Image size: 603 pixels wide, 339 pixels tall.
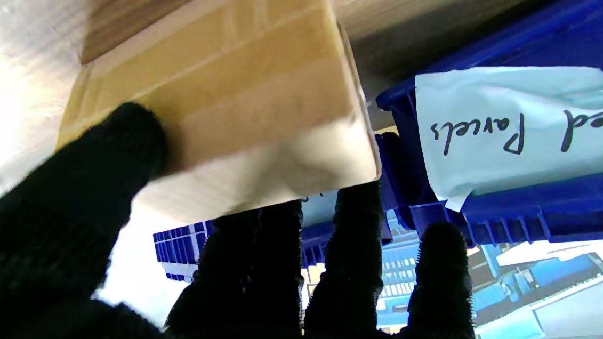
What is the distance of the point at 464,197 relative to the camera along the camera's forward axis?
214 millimetres

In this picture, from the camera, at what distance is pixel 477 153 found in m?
0.214

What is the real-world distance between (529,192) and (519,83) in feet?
0.229

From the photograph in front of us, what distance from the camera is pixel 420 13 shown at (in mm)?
164

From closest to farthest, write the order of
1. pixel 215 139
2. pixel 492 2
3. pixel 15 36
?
pixel 215 139
pixel 15 36
pixel 492 2

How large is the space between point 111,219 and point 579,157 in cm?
24.0

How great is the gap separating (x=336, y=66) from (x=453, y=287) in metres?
0.096

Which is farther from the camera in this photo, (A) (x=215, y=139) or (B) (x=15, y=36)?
(B) (x=15, y=36)

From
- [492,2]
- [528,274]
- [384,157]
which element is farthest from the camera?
[528,274]

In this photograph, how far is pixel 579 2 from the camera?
0.166 metres

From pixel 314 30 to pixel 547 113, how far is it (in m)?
0.183

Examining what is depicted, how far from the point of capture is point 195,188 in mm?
92

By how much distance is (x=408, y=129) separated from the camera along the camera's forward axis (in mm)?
252

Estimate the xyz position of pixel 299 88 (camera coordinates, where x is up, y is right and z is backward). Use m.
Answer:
(0.022, -0.001, -0.078)

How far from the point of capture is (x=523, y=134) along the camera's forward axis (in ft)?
0.652

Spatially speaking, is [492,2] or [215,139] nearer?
[215,139]

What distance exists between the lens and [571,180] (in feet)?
0.601

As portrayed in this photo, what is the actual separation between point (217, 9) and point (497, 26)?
0.192 m

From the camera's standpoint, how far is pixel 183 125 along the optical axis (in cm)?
9.0

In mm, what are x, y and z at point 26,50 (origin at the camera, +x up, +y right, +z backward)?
(52, -119, -116)

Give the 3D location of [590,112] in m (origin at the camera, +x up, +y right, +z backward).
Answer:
(0.033, 0.167, -0.178)

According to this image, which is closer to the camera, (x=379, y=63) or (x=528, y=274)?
(x=379, y=63)

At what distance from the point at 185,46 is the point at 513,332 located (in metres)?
0.504
